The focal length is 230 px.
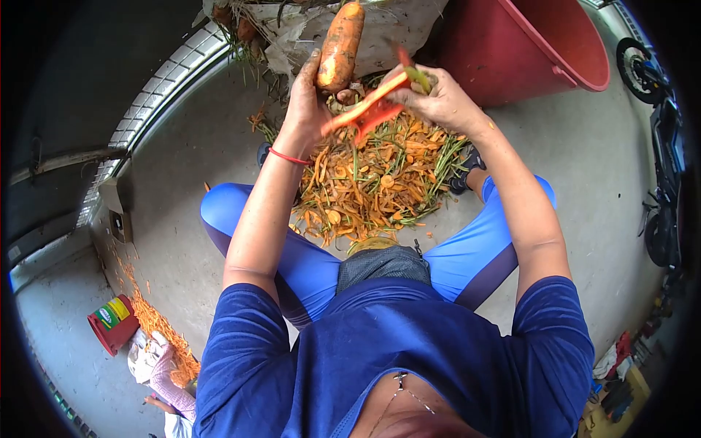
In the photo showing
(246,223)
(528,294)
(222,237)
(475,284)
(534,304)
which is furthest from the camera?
(475,284)

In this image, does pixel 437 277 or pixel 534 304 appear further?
pixel 437 277

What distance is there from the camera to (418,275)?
0.419 meters

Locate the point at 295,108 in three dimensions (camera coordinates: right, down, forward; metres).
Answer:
(-0.069, -0.136, 0.244)

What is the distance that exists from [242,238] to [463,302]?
41.3 cm

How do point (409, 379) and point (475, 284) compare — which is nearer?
point (409, 379)

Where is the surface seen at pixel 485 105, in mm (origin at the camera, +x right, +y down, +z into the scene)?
(504, -430, 656)

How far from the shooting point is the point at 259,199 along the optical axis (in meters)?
0.277

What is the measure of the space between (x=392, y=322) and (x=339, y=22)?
380 millimetres

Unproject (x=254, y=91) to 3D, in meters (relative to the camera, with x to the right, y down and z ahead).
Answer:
(-0.386, -0.506, 0.720)

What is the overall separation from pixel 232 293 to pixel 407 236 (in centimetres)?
70.9

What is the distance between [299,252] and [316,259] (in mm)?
41

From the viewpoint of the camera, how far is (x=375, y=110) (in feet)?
0.838

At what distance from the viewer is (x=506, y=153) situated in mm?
225

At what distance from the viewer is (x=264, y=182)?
27.5cm

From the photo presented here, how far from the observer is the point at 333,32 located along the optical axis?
21.4 centimetres

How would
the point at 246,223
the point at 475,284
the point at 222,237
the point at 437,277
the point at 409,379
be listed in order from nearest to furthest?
the point at 409,379
the point at 246,223
the point at 222,237
the point at 475,284
the point at 437,277

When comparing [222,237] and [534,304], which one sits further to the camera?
[222,237]

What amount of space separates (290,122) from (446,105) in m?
0.186

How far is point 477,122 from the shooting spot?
0.218 meters

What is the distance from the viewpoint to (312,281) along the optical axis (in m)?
0.420

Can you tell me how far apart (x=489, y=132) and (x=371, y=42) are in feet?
1.160

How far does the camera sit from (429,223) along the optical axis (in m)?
0.830
